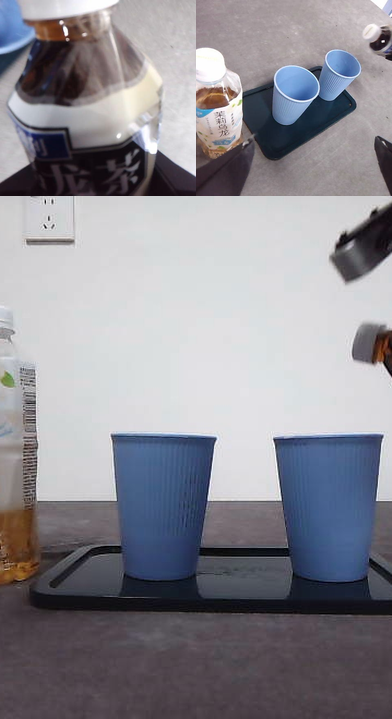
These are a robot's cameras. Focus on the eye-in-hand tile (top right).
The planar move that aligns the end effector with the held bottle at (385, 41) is 143mm right and 48mm up.
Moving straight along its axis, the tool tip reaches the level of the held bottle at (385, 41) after 292mm.
